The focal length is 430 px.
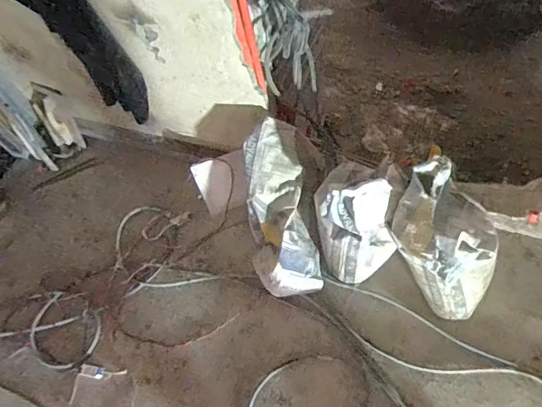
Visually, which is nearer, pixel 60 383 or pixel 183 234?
pixel 60 383

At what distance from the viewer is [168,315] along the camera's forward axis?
1.552 m

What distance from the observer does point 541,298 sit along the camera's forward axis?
1.335m

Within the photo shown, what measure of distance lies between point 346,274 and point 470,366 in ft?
1.597

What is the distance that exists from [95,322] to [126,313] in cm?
10.3

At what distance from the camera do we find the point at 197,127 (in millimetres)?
1670

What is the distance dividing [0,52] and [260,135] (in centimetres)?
111.8

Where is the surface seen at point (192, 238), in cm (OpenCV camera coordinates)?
(-29.3, 13.4, 168.5)

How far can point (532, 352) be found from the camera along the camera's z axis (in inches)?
50.15

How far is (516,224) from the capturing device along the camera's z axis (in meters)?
1.452

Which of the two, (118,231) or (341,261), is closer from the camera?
(341,261)

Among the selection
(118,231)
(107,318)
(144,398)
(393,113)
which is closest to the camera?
(144,398)

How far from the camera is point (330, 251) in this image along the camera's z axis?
4.693ft

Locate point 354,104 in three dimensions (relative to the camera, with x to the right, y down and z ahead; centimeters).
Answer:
(49.3, -57.2, 249.9)

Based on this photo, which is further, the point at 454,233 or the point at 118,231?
the point at 118,231

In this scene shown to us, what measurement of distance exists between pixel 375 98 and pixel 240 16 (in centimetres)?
148.1

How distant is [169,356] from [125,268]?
365 mm

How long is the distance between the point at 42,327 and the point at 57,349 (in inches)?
3.61

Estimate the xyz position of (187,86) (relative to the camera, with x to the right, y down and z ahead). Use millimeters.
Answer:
(-271, -387, 1491)

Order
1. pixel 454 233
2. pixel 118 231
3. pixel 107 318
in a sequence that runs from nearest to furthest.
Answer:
1. pixel 454 233
2. pixel 107 318
3. pixel 118 231

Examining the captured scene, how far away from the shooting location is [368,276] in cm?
144.8

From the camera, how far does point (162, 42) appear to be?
1.391 metres

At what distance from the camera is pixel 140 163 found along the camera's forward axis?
1.852 m
